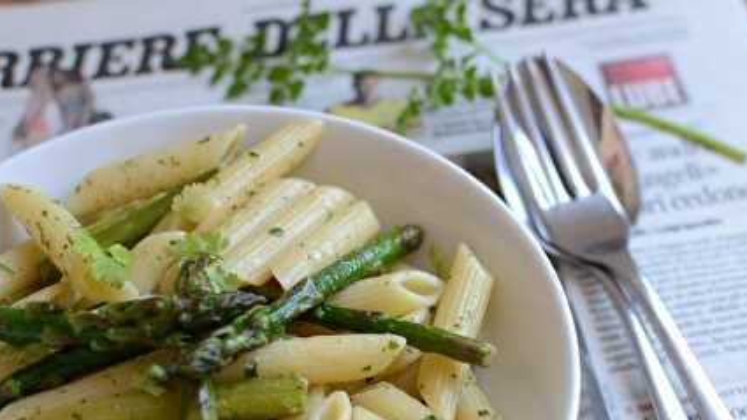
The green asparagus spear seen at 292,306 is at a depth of 41.1 cm.
